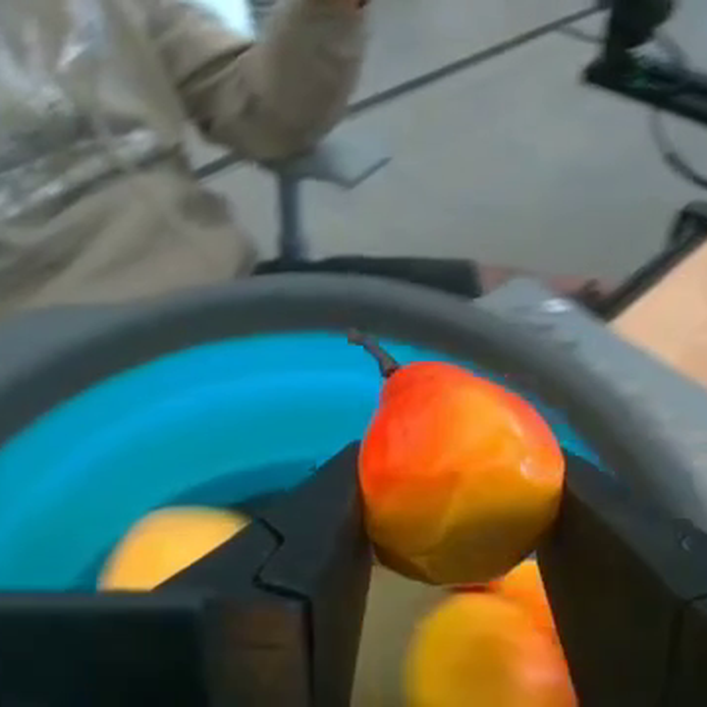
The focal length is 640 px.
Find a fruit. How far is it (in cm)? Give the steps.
Location: (460, 458)
Edges: (454, 365), (468, 583)
Size in pixels = sqrt((468 - 454)**2 + (583 - 365)**2) = 218 px
Physical size ~ 3.1 cm
Distance = focal length * physical size / size in pixels = 640 * 3.1 / 218 = 9.1 cm
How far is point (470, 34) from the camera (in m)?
3.18
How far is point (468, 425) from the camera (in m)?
0.09
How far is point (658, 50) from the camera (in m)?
0.77
